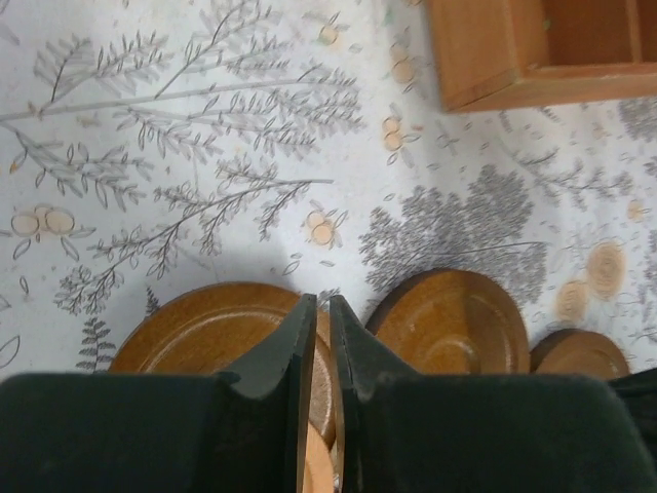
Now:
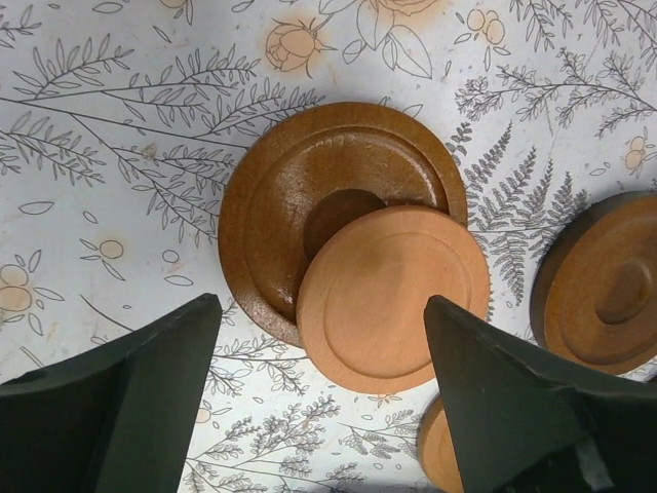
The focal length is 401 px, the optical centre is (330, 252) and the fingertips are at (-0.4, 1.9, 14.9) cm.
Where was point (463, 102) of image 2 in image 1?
[71, 303]
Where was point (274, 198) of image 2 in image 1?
out of view
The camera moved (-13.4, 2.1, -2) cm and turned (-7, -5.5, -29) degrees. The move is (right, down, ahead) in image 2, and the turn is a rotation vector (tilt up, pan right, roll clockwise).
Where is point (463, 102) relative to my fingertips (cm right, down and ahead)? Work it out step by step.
Match in image 1: (71, 303)
Lens distortion: small
Without the rotation = (71, 303) rotated by (7, 5.5, 29) degrees = (138, 138)
Parallax in x = 138 - 463 = -325 px
Pixels from centre = 138 - 330 = -192 px
Depth = (focal length * move right - pixels from centre * move ahead) / parallax = (401 * (-13.4) - (-192) * (-2)) / (-325) = (-5373.4 - 384) / (-325) = -5757.4 / (-325) = 17.7 cm
Right of the camera = (x - centre x) * depth / focal length = (463 - 330) * 17.7 / 401 = 5.9 cm
Down from the camera = (y - centre y) * depth / focal length = (102 - 252) * 17.7 / 401 = -6.6 cm
From the fingertips = (right, down, depth) - fingertips = (5.9, -6.6, 17.7) - (-0.4, 1.9, 14.9) = (6.3, -8.5, 2.8) cm
Between the fingers? no
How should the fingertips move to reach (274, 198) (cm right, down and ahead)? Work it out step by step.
Match in image 1: out of view, so can't triangulate
Estimated depth: about 16.1 cm
Right of the camera = (x - centre x) * depth / focal length = (274 - 330) * 16.1 / 401 = -2.2 cm
Down from the camera = (y - centre y) * depth / focal length = (198 - 252) * 16.1 / 401 = -2.2 cm
From the fingertips = (right, down, depth) - fingertips = (-2.2, -2.2, 16.1) - (-0.4, 1.9, 14.9) = (-1.8, -4.1, 1.2) cm
Between the fingers? no
